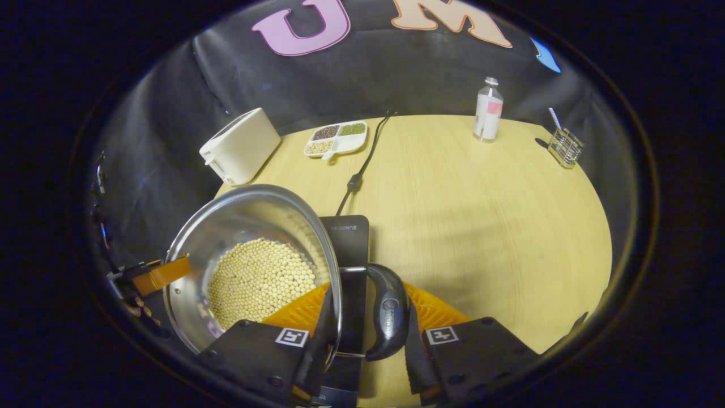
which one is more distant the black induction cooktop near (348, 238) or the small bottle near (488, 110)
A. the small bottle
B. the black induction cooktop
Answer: A. the small bottle
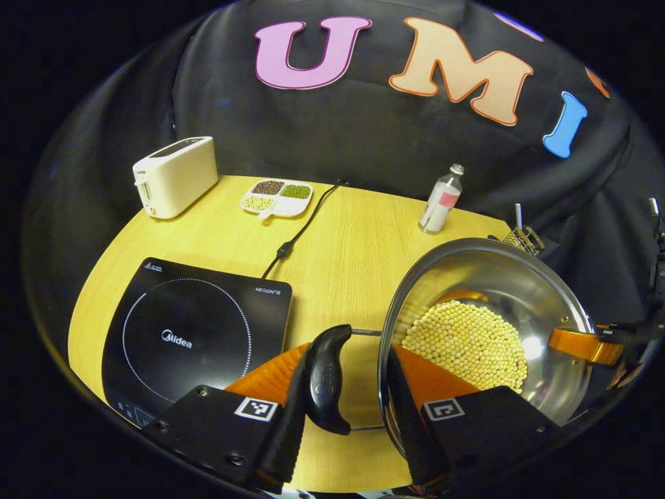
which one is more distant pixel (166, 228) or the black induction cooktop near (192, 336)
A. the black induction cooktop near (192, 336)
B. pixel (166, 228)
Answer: B. pixel (166, 228)
